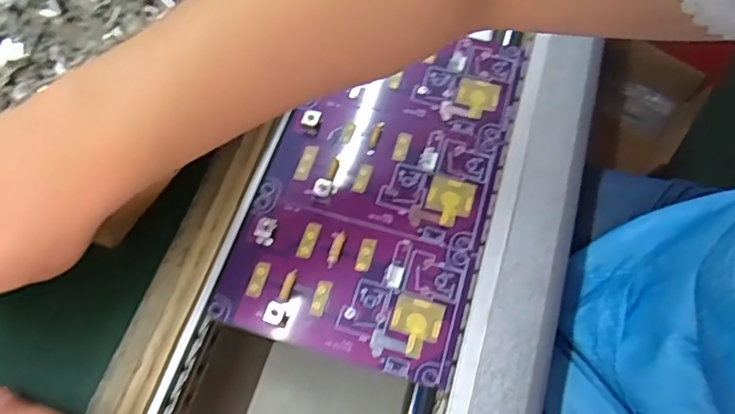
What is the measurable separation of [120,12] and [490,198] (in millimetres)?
267

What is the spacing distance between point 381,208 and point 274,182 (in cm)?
7.2

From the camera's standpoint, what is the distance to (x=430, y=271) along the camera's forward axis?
0.347 metres

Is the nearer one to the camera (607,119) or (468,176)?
(468,176)

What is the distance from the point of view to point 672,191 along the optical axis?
1.894 ft

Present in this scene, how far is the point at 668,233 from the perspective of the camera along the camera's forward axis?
18.93 inches

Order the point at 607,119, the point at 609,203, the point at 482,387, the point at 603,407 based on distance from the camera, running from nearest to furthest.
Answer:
the point at 482,387 < the point at 603,407 < the point at 609,203 < the point at 607,119

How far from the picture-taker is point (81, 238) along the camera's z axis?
0.799 feet

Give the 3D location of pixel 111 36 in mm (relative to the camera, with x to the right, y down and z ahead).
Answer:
(-162, -108, 361)

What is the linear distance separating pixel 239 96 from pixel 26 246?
107 mm

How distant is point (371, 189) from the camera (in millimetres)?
372

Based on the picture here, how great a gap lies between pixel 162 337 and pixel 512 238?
20.9 cm

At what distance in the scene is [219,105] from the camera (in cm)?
24.5

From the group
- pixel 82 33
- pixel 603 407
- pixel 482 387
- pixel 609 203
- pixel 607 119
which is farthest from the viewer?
pixel 607 119

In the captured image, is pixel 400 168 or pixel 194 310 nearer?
pixel 194 310

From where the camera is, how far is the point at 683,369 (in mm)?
403

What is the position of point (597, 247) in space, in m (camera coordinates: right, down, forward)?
(0.214, 0.038, 0.531)

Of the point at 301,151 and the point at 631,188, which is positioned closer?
the point at 301,151

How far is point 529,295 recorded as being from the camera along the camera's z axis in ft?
1.087

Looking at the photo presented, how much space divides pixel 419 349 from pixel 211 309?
124mm

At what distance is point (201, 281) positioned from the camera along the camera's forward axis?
1.103ft

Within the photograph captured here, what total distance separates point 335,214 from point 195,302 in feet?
0.327

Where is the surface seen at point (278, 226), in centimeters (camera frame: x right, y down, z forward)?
(-5.6, 1.2, 36.0)
